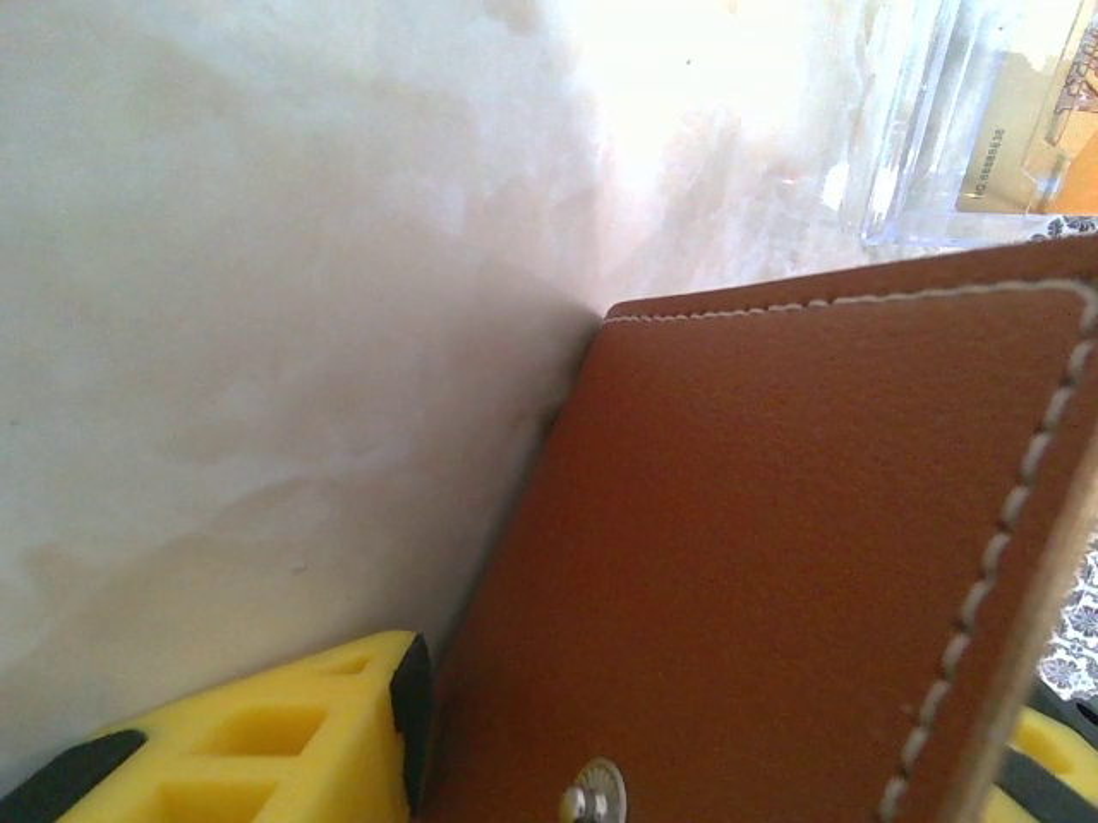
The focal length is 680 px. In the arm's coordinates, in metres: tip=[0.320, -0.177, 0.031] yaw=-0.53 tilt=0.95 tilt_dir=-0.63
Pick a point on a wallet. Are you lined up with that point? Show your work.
Wallet: at (772, 587)
Where the gripper would land, going straight down: (484, 627)
Offset right in the picture ≈ -0.007 m (as if seen from straight overhead; perspective puts the point's pixel right of the landing spot)
Offset up in the picture ≈ 0.036 m
Picture right, in the arm's axes = (cos(yaw), sin(yaw)) = (cos(-0.53), sin(-0.53)) = (0.863, -0.506)
Picture up, in the arm's axes = (-sin(yaw), cos(yaw)) = (0.506, 0.863)
Move = offset right × picture right + offset up × picture up = -0.007 × (0.863, -0.506) + 0.036 × (0.506, 0.863) = (0.012, 0.035) m
Goal = tip + move = (0.320, -0.177) + (0.012, 0.035) = (0.332, -0.142) m
Length of the move = √(0.012² + 0.035²) = 0.037 m
Lined up (within 0.02 m)? 0.037 ≥ 0.02, so no
